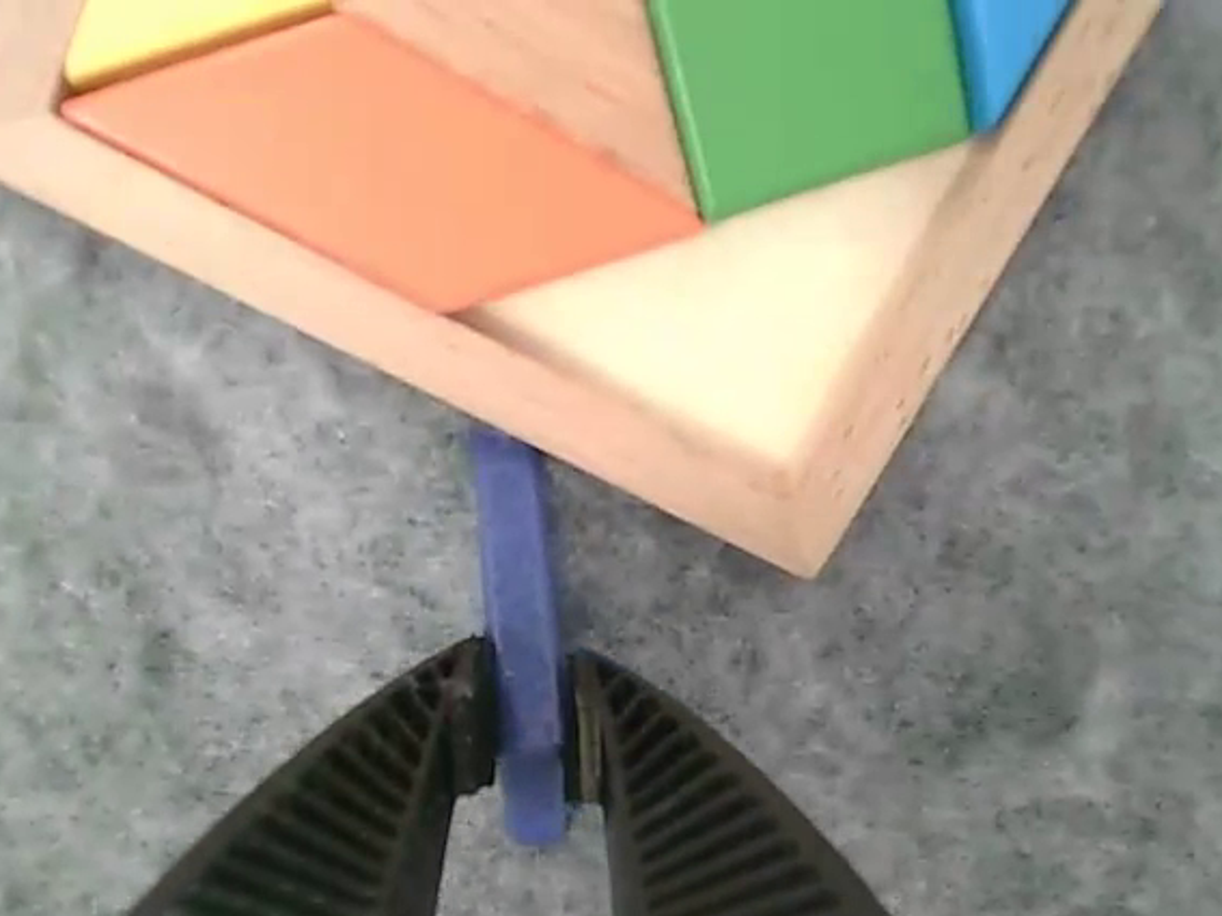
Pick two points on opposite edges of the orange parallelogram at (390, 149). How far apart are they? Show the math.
Actual size ≈ 2.7 cm
Opposite edges: (333, 260), (436, 63)
Size in the image = sqrt((436 - 333)^2 + (260 - 63)^2) = 222 px
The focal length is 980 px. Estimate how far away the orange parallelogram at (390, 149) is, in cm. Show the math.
Distance from the camera = focal length * actual size / size in the image = 980 * 2.7 / 222 = 11.9 cm
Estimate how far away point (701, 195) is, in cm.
12.6
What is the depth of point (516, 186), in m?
0.12
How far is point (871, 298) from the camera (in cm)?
13.4
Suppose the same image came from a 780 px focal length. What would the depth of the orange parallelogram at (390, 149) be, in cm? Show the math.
Distance from the camera = focal length * actual size / size in the image = 780 * 2.7 / 222 = 9.5 cm
